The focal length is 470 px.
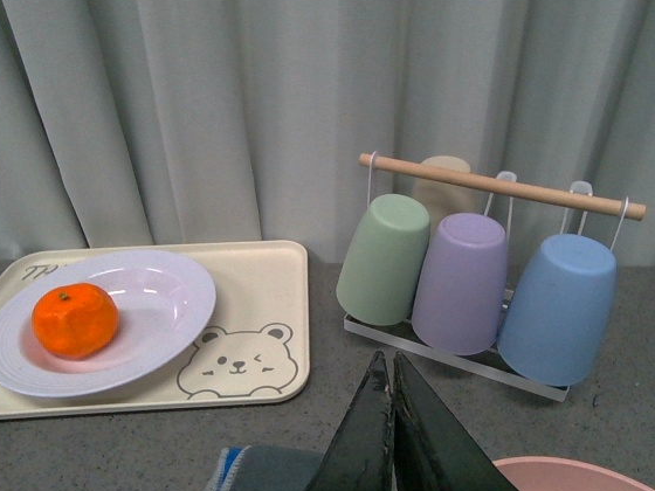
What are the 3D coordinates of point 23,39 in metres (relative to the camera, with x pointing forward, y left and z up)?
(0.460, 0.294, 0.200)

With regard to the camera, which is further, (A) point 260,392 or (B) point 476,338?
(A) point 260,392

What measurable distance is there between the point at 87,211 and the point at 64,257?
0.09 m

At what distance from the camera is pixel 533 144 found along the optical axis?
569mm

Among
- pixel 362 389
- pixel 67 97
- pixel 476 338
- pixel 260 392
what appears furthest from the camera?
pixel 67 97

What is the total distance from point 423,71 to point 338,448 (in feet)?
1.72

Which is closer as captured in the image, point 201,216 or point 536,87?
point 536,87

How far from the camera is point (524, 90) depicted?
0.55m

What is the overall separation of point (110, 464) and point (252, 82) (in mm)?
401

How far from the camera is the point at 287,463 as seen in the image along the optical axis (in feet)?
1.14

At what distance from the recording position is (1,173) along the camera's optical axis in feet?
1.85

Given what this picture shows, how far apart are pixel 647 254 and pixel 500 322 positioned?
344mm

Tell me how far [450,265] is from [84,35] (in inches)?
16.81

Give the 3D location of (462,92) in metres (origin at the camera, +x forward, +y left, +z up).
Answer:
(0.511, -0.148, 0.167)

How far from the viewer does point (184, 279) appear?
540 millimetres

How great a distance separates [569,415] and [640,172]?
0.33 meters

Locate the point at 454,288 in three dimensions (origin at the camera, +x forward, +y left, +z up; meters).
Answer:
(0.368, -0.101, -0.034)

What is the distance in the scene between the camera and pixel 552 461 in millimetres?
255

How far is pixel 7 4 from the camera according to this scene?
447 mm

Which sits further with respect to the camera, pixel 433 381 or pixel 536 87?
pixel 536 87

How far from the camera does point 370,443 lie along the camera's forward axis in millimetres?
70

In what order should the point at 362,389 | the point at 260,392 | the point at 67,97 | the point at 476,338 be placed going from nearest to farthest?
1. the point at 362,389
2. the point at 476,338
3. the point at 260,392
4. the point at 67,97

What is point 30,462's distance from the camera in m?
0.38
